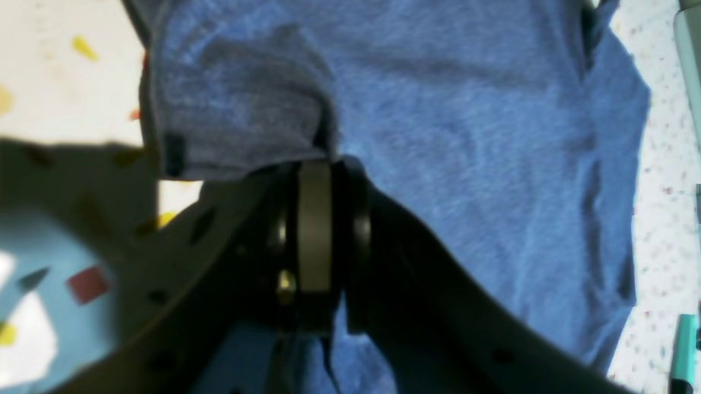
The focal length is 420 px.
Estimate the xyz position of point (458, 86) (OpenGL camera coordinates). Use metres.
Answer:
(0.062, 0.064, -0.245)

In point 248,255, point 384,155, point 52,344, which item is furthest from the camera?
point 384,155

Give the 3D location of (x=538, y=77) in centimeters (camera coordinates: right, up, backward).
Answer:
(13.3, 8.5, -30.3)

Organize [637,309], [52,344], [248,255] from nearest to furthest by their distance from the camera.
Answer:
[248,255]
[52,344]
[637,309]

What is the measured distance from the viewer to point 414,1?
0.227m

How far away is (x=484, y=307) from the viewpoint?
0.216 feet

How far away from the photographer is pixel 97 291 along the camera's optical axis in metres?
0.133

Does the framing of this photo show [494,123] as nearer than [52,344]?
No

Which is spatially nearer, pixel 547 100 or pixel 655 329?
pixel 547 100

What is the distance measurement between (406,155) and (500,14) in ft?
0.455

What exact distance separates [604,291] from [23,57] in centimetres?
39.3

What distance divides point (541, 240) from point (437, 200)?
4.18 inches

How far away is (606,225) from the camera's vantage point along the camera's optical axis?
353 millimetres

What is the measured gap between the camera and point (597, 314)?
0.333 meters

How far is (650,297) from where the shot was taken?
0.424 meters

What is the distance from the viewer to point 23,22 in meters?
0.121

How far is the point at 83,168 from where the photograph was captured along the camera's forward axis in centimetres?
13.1

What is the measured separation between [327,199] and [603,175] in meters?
0.334

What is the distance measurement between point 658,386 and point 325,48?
1.515ft

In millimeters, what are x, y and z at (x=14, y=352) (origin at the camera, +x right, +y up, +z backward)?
(-101, -47, -119)

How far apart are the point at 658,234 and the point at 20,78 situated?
1.787ft

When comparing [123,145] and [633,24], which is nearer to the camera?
[123,145]

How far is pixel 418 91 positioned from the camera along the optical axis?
224 millimetres
